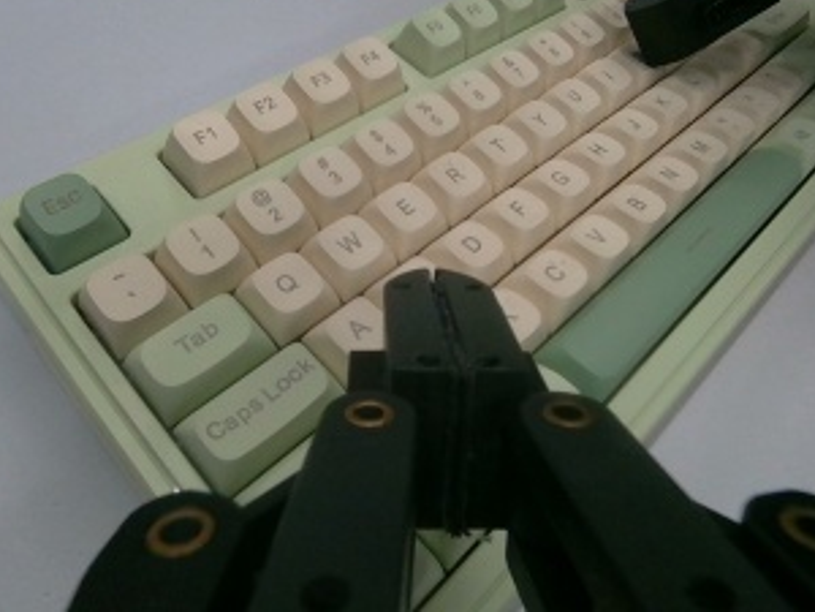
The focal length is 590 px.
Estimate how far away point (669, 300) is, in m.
0.146
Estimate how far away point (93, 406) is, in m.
0.119
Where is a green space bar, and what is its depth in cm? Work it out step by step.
Pixel: (599, 346)
Endpoints: (653, 246), (699, 292)
Apparent span = √((699 − 653)² + (292 − 246)²) = 65 px
Actual span ≈ 1.6 cm
Depth = focal length × actual span ÷ apparent span = 590 × 1.6 ÷ 65 = 14.5 cm
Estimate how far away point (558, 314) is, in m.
0.139
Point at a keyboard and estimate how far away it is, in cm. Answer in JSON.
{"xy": [479, 145], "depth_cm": 16.7}
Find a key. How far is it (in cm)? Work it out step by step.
Pixel: (194, 357)
Endpoints: (144, 393), (248, 319)
Apparent span = √((248 − 144)² + (393 − 319)²) = 128 px
Actual span ≈ 2.5 cm
Depth = focal length × actual span ÷ apparent span = 590 × 2.5 ÷ 128 = 11.5 cm
